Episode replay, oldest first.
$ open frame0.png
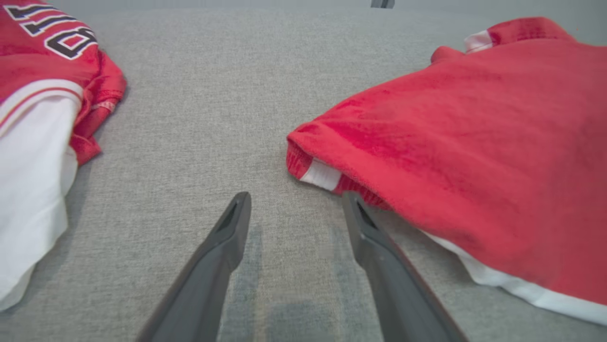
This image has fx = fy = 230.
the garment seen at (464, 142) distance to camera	120mm
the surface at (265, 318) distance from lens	118mm
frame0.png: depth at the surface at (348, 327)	119mm
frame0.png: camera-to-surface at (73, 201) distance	138mm
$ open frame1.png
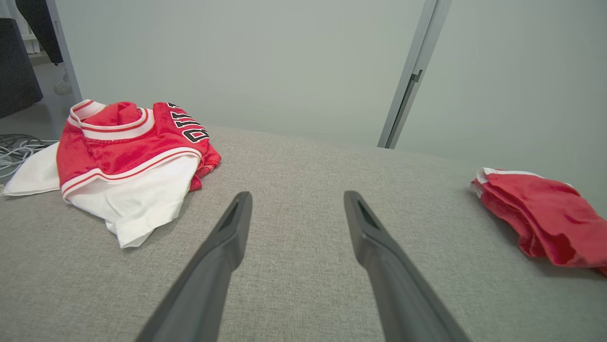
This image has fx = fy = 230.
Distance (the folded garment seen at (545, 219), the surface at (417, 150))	619mm
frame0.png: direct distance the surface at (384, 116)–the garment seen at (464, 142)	43mm
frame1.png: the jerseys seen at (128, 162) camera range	273mm
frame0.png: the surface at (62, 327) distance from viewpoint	109mm
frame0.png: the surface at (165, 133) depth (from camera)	166mm
